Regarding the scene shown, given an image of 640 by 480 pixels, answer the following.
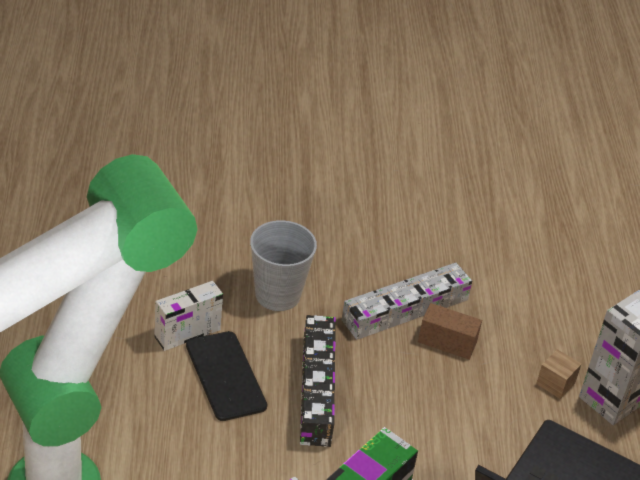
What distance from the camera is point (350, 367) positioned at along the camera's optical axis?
1.962 metres

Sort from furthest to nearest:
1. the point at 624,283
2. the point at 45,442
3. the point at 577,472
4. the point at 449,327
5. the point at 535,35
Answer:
the point at 535,35 > the point at 624,283 > the point at 449,327 > the point at 577,472 > the point at 45,442

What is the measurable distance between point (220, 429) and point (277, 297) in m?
0.227

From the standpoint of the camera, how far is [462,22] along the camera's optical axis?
260.0 centimetres

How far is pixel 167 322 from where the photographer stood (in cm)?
191.6

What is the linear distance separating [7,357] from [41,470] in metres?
0.146

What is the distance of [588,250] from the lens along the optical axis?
218.3cm

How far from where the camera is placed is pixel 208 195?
2.192m

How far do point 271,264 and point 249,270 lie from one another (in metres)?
0.135

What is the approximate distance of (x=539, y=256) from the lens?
216.3 centimetres

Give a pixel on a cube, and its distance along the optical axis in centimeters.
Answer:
[558,373], 193.7 centimeters

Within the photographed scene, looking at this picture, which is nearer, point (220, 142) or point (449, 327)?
point (449, 327)

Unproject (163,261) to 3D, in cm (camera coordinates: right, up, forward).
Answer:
(-16.3, -2.2, 151.2)

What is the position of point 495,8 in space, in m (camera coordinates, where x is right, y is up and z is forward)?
(0.319, 0.420, 2.644)

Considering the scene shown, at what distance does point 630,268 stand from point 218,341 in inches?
25.09

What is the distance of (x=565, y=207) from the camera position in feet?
7.386

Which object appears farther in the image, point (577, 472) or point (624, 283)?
point (624, 283)

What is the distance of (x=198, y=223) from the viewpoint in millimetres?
2144
